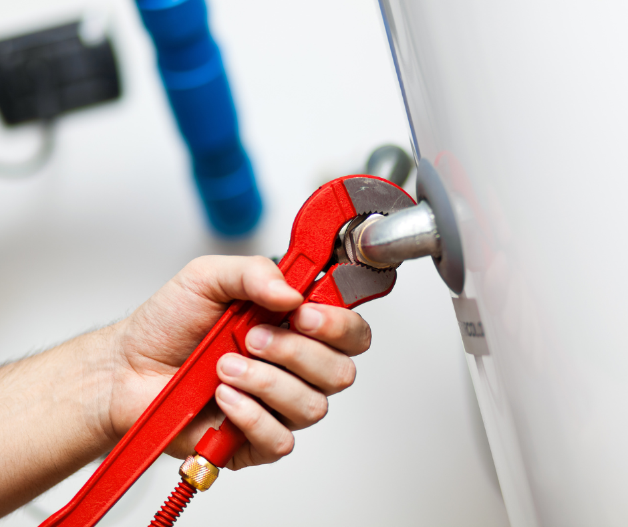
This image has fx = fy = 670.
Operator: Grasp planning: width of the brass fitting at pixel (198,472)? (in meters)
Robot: 0.021 m, roughly.
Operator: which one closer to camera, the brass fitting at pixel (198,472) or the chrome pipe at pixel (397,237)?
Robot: Should be the chrome pipe.
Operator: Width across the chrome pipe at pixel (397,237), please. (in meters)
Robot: 0.024 m wide.
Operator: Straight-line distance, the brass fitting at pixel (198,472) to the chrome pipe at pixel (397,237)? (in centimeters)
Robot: Best guess: 18.3 cm.
